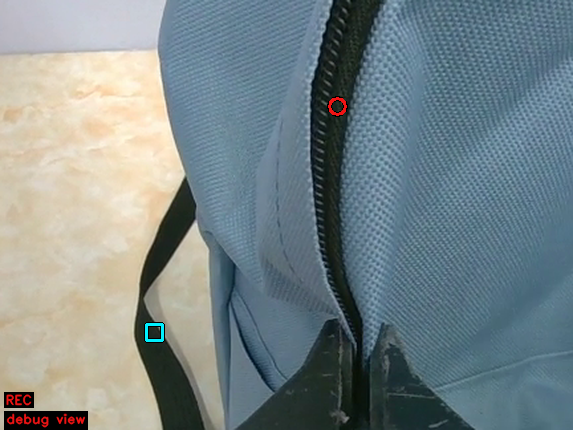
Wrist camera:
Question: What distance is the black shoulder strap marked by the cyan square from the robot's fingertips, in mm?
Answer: 305 millimetres.

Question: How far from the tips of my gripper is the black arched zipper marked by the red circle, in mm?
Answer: 65 millimetres.

